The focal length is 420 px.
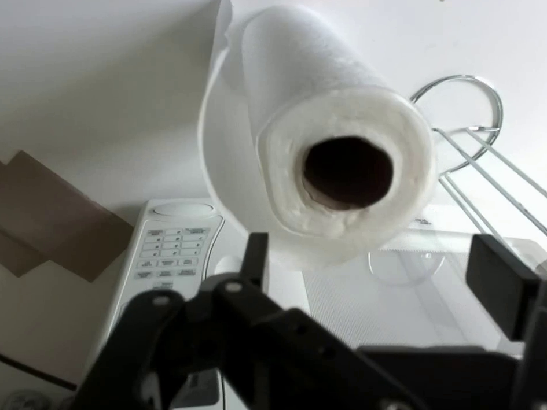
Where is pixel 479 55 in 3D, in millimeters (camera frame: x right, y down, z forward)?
(227, -165, 461)

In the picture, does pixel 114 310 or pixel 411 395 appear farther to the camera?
pixel 114 310

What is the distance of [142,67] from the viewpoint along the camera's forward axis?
438 millimetres

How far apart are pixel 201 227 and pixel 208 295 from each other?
0.336 metres

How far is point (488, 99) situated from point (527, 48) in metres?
0.064

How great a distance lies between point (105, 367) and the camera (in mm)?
88

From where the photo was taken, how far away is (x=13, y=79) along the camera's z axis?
0.435 meters

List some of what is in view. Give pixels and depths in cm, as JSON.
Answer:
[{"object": "paper towel holder", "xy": [528, 180], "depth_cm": 52.0}]

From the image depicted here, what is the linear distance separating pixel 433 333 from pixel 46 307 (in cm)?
50.1

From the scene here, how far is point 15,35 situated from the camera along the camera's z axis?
41.4 cm

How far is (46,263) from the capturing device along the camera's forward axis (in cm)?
54.6

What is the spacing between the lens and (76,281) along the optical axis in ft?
1.855

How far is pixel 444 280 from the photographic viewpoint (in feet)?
1.359

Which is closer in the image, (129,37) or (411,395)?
(411,395)

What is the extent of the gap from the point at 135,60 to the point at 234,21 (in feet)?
0.355

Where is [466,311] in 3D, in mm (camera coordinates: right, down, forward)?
(172, 95, 371)

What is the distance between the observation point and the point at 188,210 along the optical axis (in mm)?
480

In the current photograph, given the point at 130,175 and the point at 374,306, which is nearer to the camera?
the point at 374,306
